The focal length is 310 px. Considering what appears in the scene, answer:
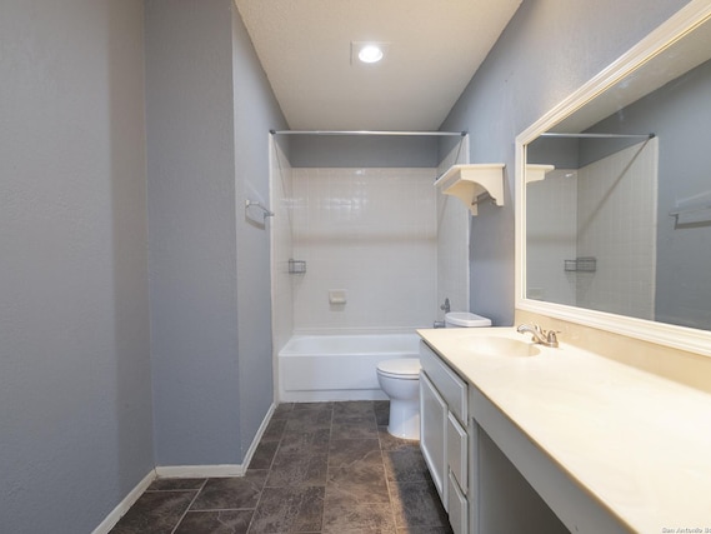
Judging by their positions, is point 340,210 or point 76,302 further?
point 340,210

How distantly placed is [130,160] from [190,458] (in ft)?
5.04

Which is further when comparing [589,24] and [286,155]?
[286,155]

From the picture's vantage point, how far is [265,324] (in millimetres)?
2271

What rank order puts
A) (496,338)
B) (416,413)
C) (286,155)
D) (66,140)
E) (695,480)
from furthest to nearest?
(286,155) > (416,413) > (496,338) > (66,140) > (695,480)

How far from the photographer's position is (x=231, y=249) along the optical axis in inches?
66.0

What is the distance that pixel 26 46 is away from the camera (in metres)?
1.05

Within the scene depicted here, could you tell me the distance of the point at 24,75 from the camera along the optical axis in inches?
40.7

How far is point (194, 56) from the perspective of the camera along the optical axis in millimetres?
1642

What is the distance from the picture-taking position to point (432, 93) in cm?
249

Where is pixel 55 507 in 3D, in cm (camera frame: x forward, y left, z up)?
(112, 102, -82)

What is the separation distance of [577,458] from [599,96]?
1252 mm

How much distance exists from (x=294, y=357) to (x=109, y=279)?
1.53m

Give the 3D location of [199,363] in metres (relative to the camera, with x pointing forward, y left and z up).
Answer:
(1.68, 0.81, -0.50)

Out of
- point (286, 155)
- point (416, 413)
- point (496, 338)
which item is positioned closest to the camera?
point (496, 338)

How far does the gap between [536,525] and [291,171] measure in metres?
3.24

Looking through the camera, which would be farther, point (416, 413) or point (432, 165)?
point (432, 165)

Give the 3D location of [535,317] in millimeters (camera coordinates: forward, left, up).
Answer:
(1496, -881, -243)

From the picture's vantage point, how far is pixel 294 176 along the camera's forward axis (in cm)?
338

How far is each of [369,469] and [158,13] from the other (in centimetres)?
263

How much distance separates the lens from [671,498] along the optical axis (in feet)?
1.48

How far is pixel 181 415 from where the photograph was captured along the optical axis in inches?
66.7

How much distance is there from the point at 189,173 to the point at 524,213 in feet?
5.72
